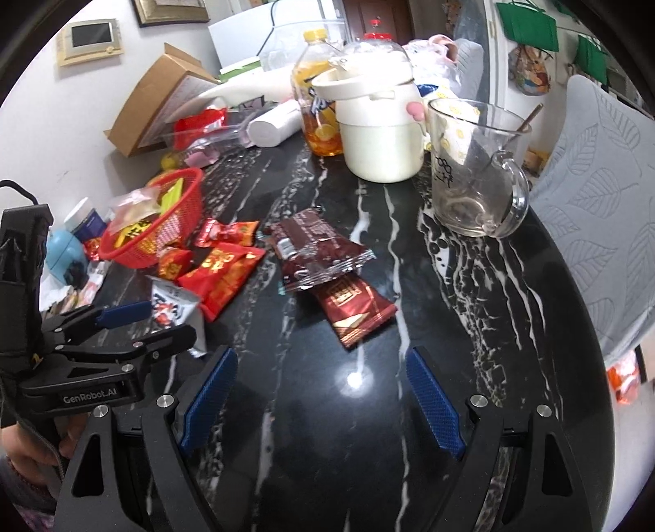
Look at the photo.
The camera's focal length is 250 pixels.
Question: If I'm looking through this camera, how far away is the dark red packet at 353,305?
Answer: Somewhere near 16.8 cm.

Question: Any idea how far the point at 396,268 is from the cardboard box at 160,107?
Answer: My estimate is 53.5 cm.

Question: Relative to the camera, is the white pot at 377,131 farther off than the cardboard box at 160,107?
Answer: no

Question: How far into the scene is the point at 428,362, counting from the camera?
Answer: 9.9 cm from the camera.

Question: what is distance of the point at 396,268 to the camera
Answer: I'd say 19.5 cm.

